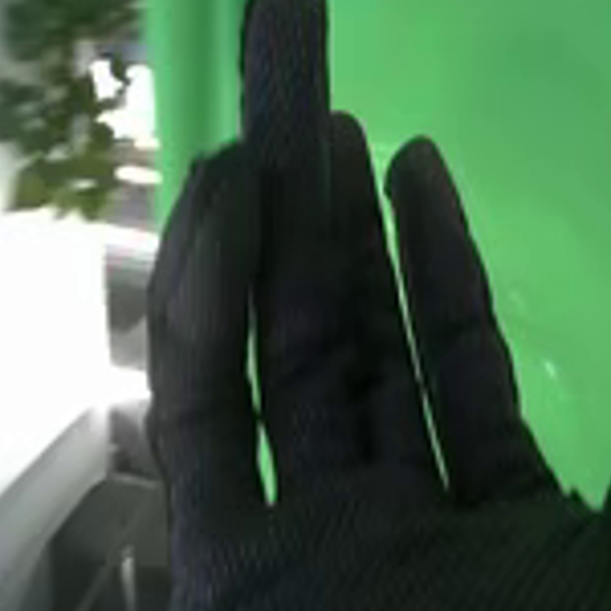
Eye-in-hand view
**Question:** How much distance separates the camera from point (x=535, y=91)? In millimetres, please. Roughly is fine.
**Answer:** 1012 millimeters

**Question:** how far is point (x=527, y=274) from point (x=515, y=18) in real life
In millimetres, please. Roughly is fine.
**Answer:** 350 millimeters

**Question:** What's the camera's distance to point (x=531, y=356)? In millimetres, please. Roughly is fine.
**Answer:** 1116 millimeters

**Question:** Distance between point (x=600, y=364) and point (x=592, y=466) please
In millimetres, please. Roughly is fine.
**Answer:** 163 millimeters

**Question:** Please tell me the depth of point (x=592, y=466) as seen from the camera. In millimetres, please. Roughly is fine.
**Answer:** 1129 millimeters

